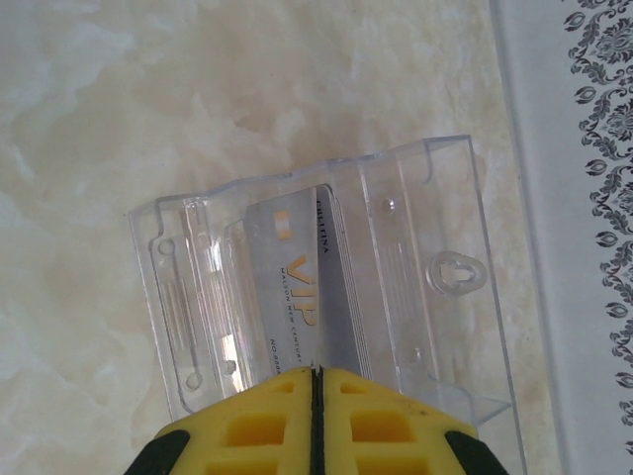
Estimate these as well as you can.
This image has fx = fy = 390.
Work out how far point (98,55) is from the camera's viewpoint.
The distance from the camera to point (98,55) is 16.4 centimeters.
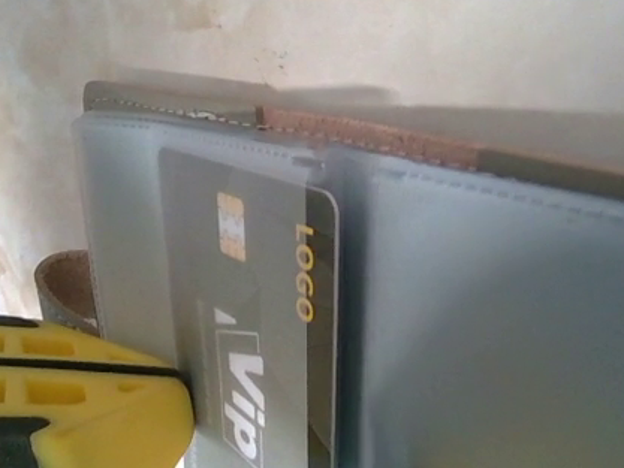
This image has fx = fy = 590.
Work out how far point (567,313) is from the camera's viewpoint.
The distance from the camera to point (567,313) is 6.7 centimeters.
